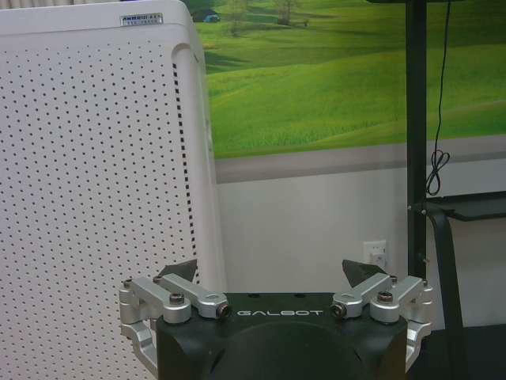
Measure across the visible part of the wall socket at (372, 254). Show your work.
True size ≈ 7.8 cm
Edge pixels: (364, 255), (386, 254)
Apparent size = sqrt((386 - 364)^2 + (255 - 254)^2) = 22 px
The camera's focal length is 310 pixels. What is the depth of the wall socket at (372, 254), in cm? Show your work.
Distance = focal length * true size / apparent size = 310 * 7.8 / 22 = 109.9 cm
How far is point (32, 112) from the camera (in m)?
0.529
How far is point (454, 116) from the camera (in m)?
1.059
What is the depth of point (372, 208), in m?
1.106
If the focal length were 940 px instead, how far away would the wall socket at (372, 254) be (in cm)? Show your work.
Distance = focal length * true size / apparent size = 940 * 7.8 / 22 = 333.3 cm
